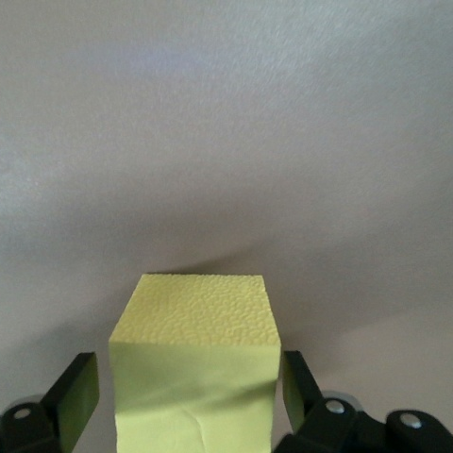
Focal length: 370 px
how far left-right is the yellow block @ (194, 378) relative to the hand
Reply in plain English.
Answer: From here, 0.004 metres to the right.
